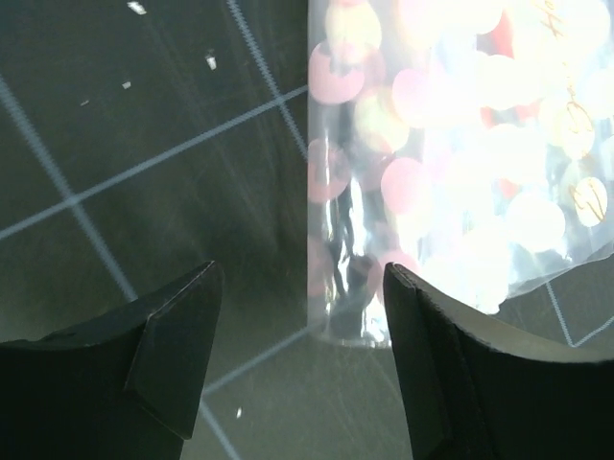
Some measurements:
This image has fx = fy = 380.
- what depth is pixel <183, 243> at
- Roughly 7.0in.
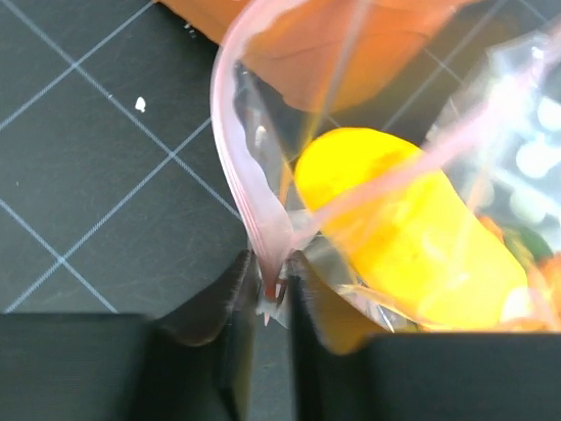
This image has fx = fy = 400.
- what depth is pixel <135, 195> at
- Roughly 11.4in.
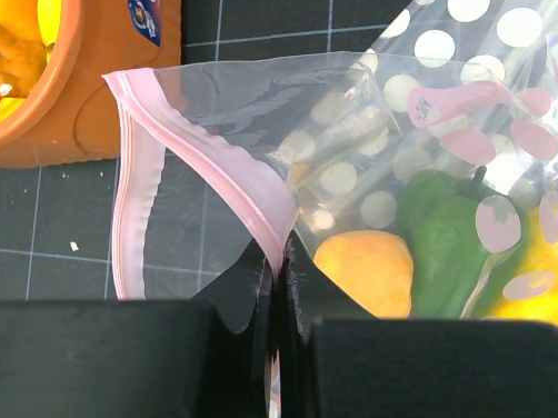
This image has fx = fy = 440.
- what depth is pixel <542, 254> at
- Roughly 9.8in.
